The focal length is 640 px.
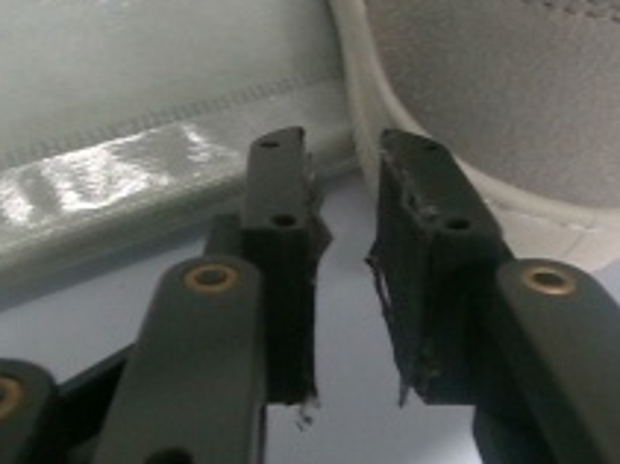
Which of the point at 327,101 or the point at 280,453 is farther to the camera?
the point at 327,101

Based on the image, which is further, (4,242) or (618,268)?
(618,268)

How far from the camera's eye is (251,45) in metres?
0.15

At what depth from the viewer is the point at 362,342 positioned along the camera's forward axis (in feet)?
0.41

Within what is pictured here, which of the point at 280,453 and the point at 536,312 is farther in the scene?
the point at 280,453

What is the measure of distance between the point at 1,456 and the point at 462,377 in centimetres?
5.6

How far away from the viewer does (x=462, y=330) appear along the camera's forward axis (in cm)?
8.4

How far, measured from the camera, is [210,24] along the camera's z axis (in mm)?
148

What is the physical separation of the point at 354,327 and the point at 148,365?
6.8cm

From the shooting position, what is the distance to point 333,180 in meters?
0.13

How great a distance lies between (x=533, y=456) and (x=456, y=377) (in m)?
0.02

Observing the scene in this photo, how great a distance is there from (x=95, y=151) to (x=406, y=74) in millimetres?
64

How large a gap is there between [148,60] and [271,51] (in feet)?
0.10

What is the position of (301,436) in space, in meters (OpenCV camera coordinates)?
(-0.002, 0.036, 0.114)

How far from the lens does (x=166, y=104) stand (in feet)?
0.45

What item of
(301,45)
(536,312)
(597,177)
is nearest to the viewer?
(536,312)

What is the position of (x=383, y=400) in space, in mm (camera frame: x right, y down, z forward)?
(13, 31, 120)

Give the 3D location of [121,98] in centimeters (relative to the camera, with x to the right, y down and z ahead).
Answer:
(-4.0, -2.9, 13.4)

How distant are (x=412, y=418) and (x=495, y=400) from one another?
46 mm

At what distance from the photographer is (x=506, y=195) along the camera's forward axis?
3.88 inches

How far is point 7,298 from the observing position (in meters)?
0.11

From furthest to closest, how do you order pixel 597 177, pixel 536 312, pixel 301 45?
pixel 301 45 → pixel 597 177 → pixel 536 312

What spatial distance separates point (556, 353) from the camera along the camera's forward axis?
63 mm
